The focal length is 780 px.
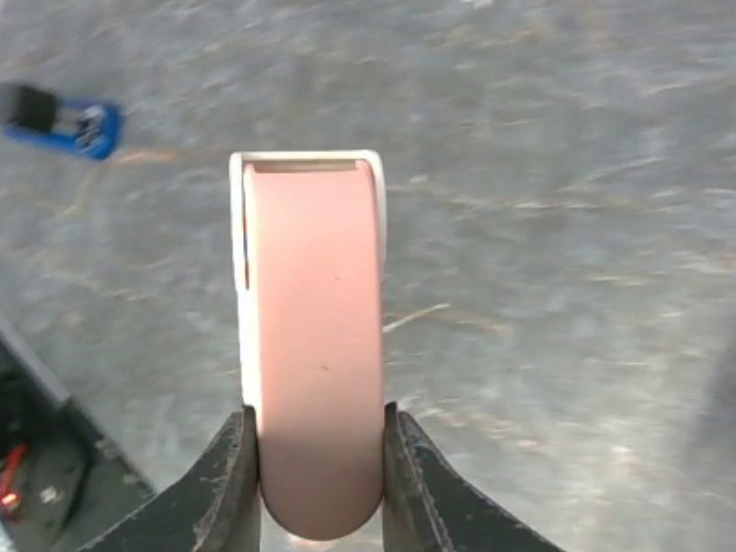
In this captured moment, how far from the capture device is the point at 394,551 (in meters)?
0.113

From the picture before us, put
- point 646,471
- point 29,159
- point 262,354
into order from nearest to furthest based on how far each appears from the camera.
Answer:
point 262,354 → point 646,471 → point 29,159

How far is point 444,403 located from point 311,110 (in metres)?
0.160

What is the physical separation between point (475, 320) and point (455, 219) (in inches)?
1.68

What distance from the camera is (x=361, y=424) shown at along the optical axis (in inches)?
5.14

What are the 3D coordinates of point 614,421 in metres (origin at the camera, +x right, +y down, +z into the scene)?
(0.084, 0.050, 0.266)

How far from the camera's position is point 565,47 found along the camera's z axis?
301 millimetres

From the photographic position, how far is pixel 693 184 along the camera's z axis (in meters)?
0.263

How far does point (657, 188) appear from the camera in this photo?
271 mm

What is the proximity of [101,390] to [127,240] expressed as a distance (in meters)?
0.092

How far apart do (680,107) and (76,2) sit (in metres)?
0.435

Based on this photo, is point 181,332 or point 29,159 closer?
point 181,332

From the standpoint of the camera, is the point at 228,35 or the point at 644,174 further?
the point at 228,35

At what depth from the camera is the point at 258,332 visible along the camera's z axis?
128 millimetres

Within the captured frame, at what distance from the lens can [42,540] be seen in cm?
47.0

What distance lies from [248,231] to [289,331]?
1.8cm

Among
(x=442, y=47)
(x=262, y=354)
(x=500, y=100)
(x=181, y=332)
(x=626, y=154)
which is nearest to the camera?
(x=262, y=354)

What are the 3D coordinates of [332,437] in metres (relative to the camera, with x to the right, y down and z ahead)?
(-0.006, 0.027, 0.130)

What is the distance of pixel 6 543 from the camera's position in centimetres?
49.9

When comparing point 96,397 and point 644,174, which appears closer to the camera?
point 644,174

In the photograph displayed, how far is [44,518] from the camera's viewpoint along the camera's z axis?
0.473m

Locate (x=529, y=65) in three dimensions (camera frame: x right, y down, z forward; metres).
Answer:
(0.062, -0.080, 0.310)

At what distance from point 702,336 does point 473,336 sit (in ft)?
0.279
